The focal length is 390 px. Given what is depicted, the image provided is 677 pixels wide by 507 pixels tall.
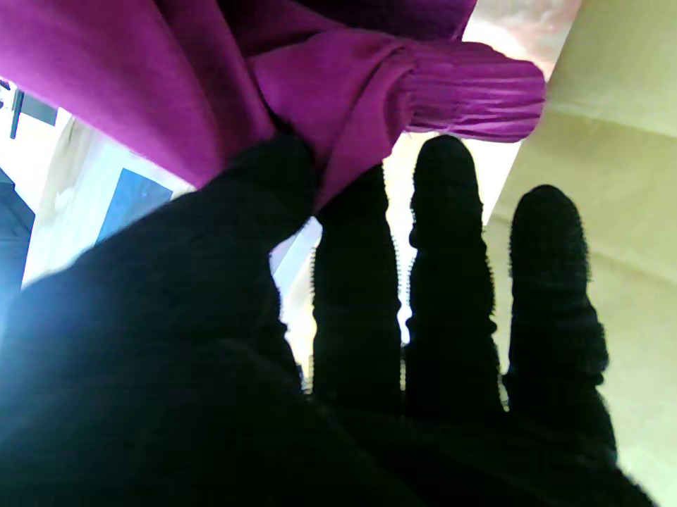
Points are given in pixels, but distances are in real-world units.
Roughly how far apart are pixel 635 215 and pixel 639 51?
0.067 m

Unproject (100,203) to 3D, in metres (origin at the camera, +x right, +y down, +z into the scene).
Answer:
(-0.554, -0.116, 0.913)

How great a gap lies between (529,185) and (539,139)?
0.022 metres

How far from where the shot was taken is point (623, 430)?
0.149 m

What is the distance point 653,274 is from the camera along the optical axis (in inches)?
5.67

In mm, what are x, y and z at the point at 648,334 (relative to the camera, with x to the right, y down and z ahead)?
(120, 32, 145)

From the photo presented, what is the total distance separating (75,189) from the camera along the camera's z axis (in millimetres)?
941

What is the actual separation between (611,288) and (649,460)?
0.220 ft

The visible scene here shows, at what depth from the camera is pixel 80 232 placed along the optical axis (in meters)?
0.940

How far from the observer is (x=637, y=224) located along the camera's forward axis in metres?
0.148

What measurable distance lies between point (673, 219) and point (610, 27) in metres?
0.084

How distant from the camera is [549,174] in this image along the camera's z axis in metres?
0.170

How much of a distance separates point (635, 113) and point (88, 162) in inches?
41.86

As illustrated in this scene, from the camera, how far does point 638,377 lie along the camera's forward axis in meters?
0.146

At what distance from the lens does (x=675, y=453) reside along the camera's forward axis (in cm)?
13.9

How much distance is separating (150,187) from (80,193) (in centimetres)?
22.5

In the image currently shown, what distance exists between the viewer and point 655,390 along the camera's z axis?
0.143 meters

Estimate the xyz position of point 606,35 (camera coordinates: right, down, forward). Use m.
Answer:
(0.113, -0.092, 0.156)
